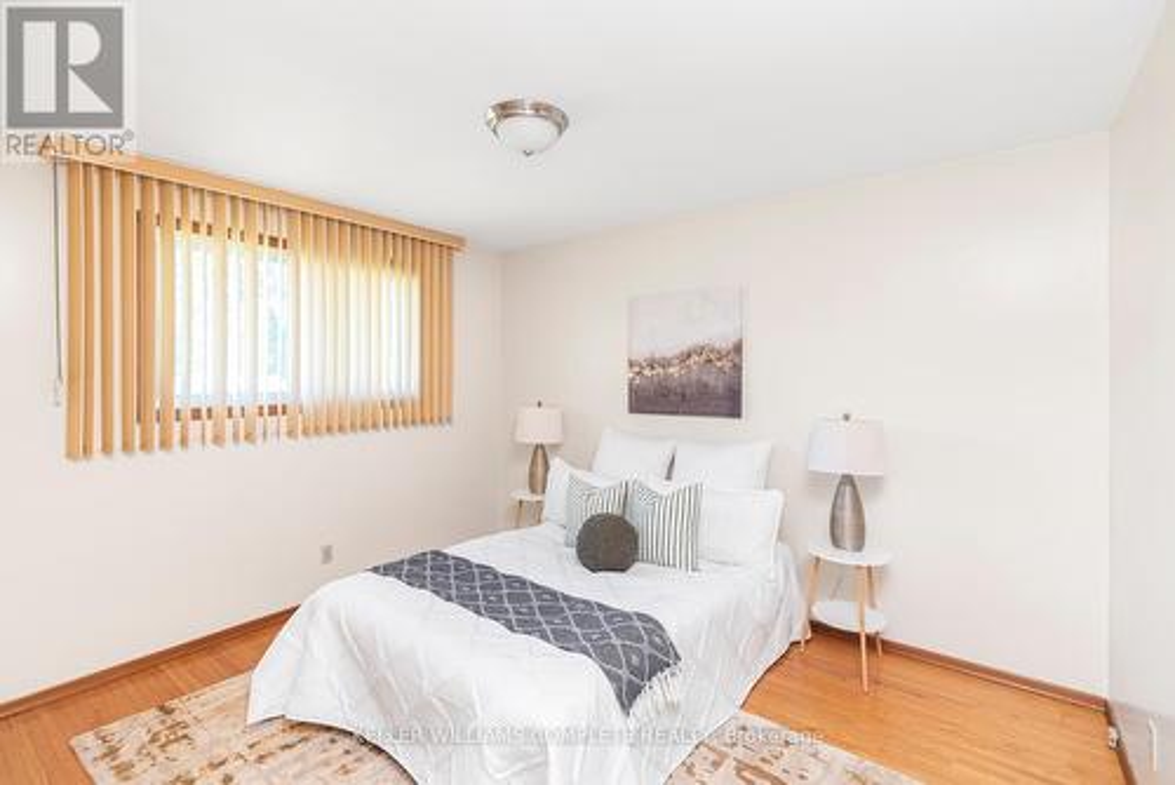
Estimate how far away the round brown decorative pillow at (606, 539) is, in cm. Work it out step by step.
Edge pixels: (574, 544), (638, 544)
Actual span ≈ 30.2 cm
Span in pixels = 638 - 574 = 64 px
Focal length ≈ 560 px
Depth = focal length × actual span / span in pixels = 560 × 30.2 / 64 = 264.2 cm
